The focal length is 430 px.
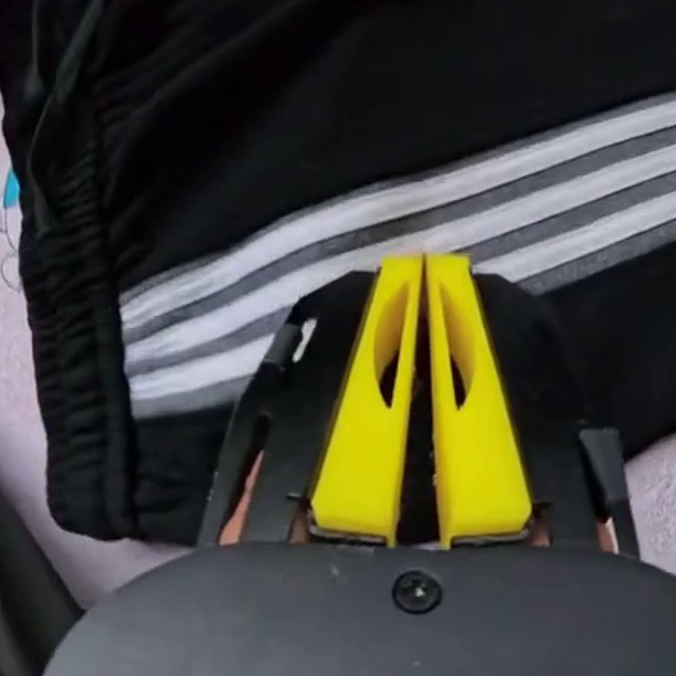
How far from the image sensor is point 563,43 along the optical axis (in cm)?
15.6

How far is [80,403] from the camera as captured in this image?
0.193 metres

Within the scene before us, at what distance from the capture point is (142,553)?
0.219 meters

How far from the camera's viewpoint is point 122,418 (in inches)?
7.53

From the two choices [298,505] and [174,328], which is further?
[174,328]

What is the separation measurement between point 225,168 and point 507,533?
18.2cm

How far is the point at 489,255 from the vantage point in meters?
0.170

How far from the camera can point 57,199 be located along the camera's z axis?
19.2 cm

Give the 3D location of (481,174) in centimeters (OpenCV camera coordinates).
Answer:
(6.2, -7.0, 16.9)

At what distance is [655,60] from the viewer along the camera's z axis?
146 mm

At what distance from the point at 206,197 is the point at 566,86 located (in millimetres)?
178

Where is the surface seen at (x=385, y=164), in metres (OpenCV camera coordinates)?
(0.019, -0.075, 0.175)

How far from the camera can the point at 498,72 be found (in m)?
0.163

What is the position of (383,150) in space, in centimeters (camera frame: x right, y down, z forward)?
(1.9, -8.2, 17.5)

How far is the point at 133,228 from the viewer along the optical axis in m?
0.192

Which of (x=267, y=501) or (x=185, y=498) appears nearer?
(x=267, y=501)

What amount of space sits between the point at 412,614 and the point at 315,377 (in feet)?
0.164

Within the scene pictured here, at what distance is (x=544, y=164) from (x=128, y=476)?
0.781 ft

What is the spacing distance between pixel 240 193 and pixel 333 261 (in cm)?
5.4

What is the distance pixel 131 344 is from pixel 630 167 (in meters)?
0.248

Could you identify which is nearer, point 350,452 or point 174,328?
point 350,452
